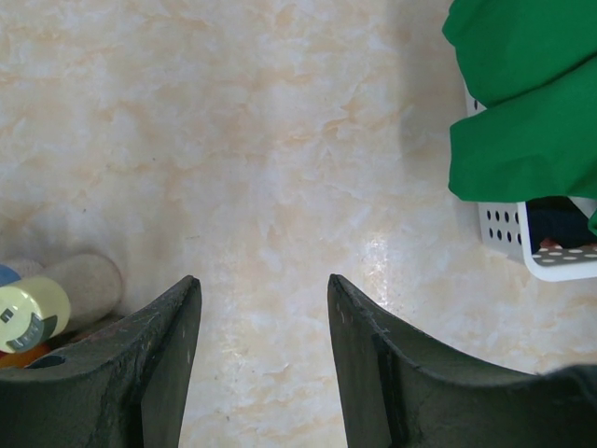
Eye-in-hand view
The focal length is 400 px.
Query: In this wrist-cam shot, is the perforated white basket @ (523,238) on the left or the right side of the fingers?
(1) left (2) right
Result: 2
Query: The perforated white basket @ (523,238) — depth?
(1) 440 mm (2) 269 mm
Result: 2
